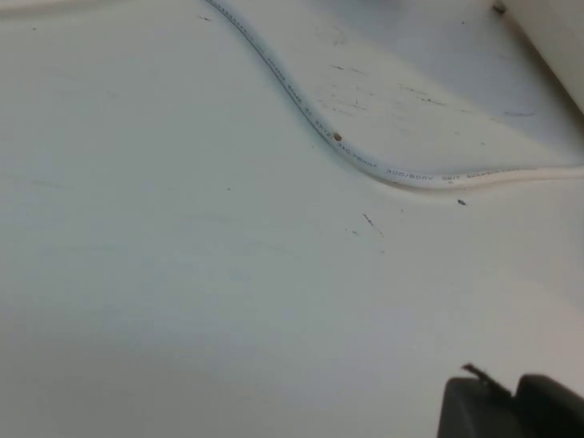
<question>What's the distance to point 423,8 from the camera position? [m] No need to be exact.</question>
<answer>0.50 m</answer>
<question>Taking 0.63 m as the threshold, is point 424,104 beyond it from the camera? Write 1 for yes and 0 for no.</question>
<answer>0</answer>
<question>When you look at this photo, can you tell me which of the two, point 72,357 or point 545,69, is positioned farther away from the camera that took it?</question>
<answer>Point 545,69</answer>
<question>Is point 542,397 more remote from the camera than point 481,373? Write 1 for yes and 0 for no.</question>
<answer>0</answer>
<question>Measure the straight-line distance from point 545,69 to point 72,357. [m] No need to be exact.</question>
<answer>0.40 m</answer>
<question>Compute the depth of point 74,424 in camera coordinates. [m] No need to be exact.</question>
<answer>0.19 m</answer>
<question>how far between point 74,424 and point 424,104
[m] No need to be exact.</question>
<answer>0.27 m</answer>
<question>If you stretched a string from point 423,8 straight to point 481,373, how long would it be? [m] No need to be exact.</question>
<answer>0.30 m</answer>
